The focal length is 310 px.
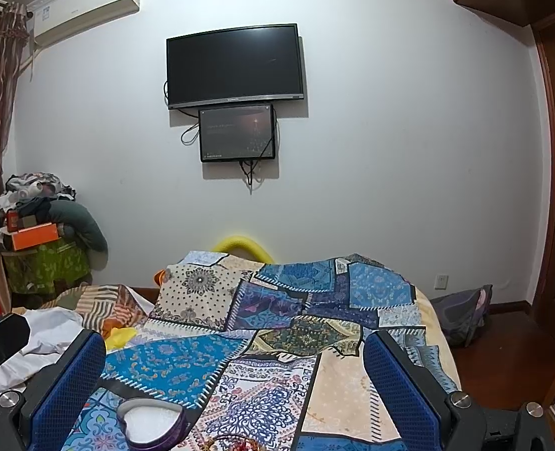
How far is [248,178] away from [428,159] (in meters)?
1.027

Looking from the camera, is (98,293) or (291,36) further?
(291,36)

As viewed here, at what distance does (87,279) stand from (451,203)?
2329mm

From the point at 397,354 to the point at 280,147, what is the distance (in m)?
1.578

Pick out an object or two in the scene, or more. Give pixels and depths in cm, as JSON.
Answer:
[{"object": "heart-shaped tin", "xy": [153, 427], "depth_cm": 32.5}]

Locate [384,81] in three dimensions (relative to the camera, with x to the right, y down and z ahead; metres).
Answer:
(0.609, -0.789, 1.502)

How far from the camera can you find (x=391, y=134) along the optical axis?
61.29 inches

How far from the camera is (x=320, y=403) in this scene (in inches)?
14.92

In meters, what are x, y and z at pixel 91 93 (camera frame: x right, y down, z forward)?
(-1.149, -0.880, 1.586)

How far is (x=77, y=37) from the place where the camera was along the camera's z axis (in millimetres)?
1507

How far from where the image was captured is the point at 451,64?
56.92 inches

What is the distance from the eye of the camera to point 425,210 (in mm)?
1626

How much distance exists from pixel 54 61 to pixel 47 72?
0.097 m

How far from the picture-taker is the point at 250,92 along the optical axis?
1.496 m

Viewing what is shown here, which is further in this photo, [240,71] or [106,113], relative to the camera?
[106,113]

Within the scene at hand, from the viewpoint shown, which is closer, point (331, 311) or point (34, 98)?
point (331, 311)

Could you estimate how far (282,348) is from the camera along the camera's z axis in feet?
1.931

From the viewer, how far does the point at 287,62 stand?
1.456 meters
